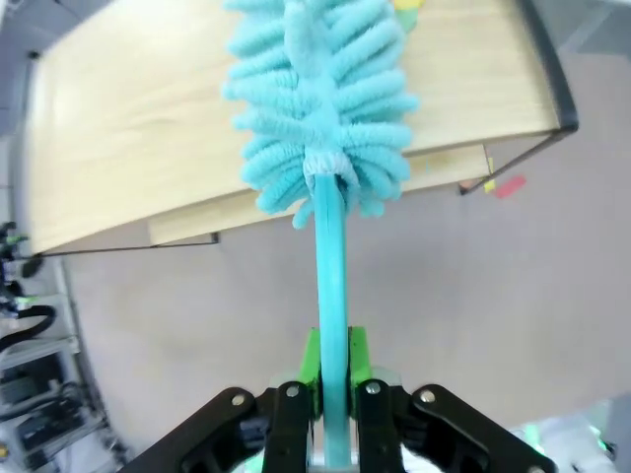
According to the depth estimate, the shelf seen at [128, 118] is 21.0 cm from the camera.
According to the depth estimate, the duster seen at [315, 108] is 11.7 cm from the camera.
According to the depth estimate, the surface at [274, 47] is 12.1 cm from the camera.
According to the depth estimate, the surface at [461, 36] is 15.9 cm from the camera.
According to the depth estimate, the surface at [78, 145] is 22.4 cm from the camera.
